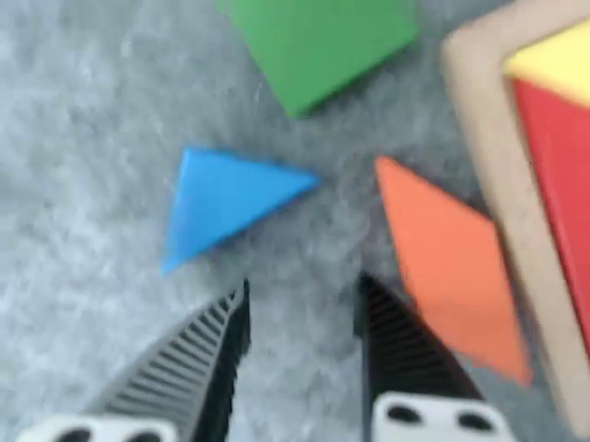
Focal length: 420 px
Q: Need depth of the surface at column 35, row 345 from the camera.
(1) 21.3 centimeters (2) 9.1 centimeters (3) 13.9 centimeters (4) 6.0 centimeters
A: 3
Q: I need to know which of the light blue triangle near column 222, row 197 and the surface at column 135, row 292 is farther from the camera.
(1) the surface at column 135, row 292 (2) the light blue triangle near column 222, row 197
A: 1
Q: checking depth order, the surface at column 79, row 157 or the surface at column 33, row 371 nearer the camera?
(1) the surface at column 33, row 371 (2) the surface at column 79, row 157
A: 2
